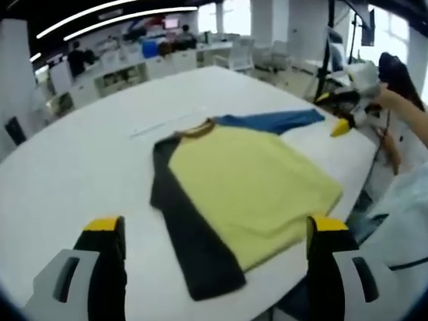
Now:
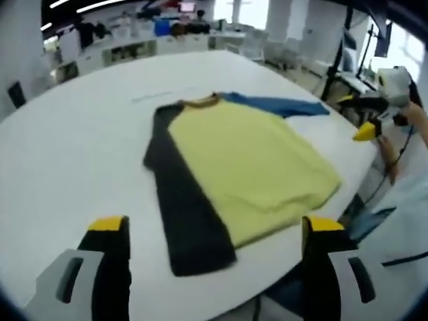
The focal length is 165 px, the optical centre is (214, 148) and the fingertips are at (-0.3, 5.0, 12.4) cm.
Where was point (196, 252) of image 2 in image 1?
[209, 279]
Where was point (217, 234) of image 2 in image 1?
[226, 261]
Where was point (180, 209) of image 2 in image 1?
[190, 243]
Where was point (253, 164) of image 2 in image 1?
[252, 190]
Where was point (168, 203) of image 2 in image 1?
[179, 239]
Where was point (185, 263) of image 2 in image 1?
[201, 289]
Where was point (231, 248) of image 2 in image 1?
[241, 272]
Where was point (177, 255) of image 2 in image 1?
[193, 283]
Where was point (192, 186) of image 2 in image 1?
[196, 218]
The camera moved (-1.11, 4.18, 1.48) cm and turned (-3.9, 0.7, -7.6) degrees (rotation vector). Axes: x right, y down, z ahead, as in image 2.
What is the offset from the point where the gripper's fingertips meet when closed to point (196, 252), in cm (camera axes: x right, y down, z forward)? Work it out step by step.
Match in image 1: (209, 279)
Lens distortion: too large to triangulate
Estimated depth ≈ 18.5 cm
Right of the camera ≈ -2.4 cm
Down from the camera ≈ 13.6 cm
Offset = (right, down, depth) - fingertips = (-2.4, 13.6, 18.5) - (-0.3, 5.0, 12.4) = (-2.1, 8.6, 6.1) cm
Would closing now pinch that exact spot? no
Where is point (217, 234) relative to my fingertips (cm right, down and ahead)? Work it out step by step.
Match in image 1: (226, 261)
Lens distortion: too large to triangulate
Estimated depth ≈ 20.6 cm
Right of the camera ≈ 0.5 cm
Down from the camera ≈ 11.9 cm
Offset = (right, down, depth) - fingertips = (0.5, 11.9, 20.6) - (-0.3, 5.0, 12.4) = (0.8, 6.9, 8.2) cm
Would closing now pinch that exact spot? no
